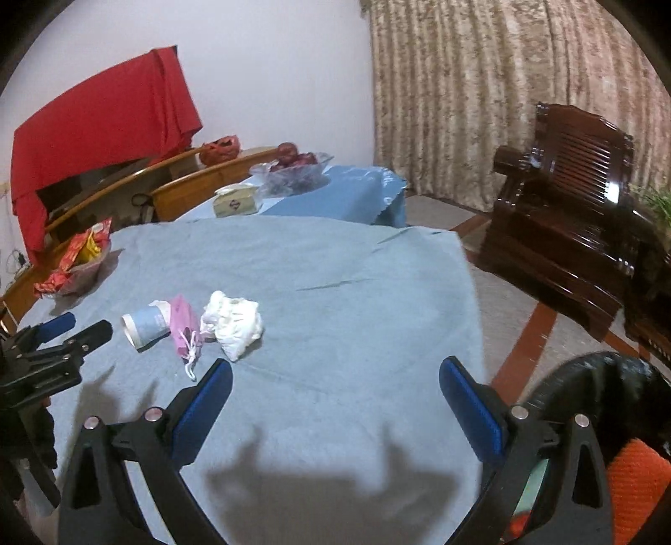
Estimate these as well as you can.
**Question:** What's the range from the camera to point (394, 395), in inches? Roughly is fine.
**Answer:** about 8 inches

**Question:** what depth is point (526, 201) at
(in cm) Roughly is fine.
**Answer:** about 97 centimetres

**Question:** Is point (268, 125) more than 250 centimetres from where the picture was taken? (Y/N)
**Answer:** N

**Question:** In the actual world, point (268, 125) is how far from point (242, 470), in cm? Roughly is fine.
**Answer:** about 199 centimetres

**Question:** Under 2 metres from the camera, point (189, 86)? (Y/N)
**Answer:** Y

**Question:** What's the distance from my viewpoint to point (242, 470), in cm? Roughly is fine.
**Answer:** about 16 centimetres

